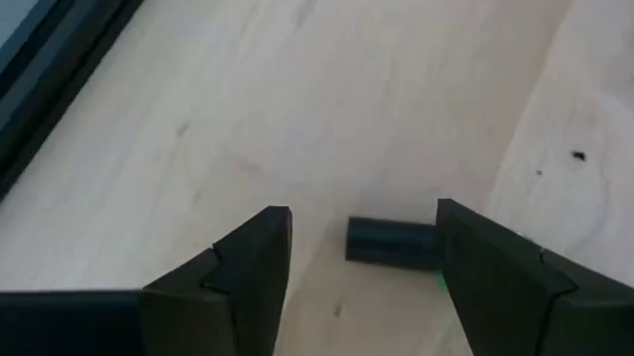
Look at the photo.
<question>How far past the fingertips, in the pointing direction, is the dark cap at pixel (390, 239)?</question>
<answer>0.013 meters.</answer>
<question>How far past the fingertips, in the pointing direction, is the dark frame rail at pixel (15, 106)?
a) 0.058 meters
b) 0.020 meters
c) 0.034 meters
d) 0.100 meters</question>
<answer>c</answer>
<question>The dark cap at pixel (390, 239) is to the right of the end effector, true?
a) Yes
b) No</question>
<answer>a</answer>
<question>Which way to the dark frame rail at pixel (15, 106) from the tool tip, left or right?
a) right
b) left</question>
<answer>b</answer>
